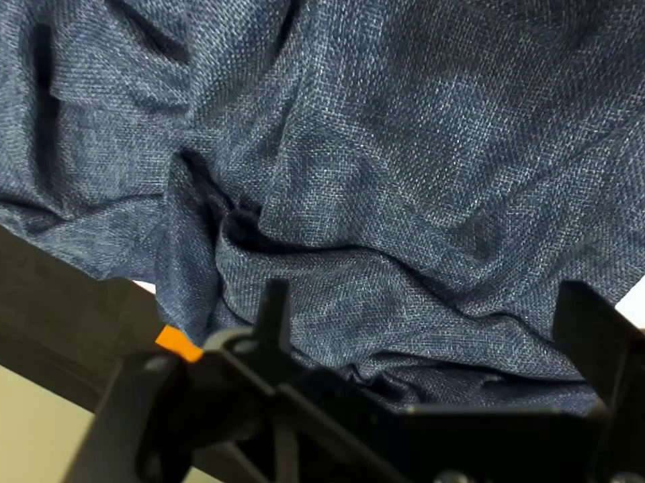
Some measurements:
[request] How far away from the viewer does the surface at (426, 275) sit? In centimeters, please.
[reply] 42.9 centimeters
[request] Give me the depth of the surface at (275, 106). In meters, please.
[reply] 0.355 meters
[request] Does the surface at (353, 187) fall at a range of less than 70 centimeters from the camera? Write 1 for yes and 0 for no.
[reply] 1
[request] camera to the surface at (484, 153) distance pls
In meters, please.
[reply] 0.346 meters
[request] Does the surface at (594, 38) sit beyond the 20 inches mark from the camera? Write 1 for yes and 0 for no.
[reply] 0
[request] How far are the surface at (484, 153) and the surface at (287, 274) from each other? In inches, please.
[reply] 7.4 inches
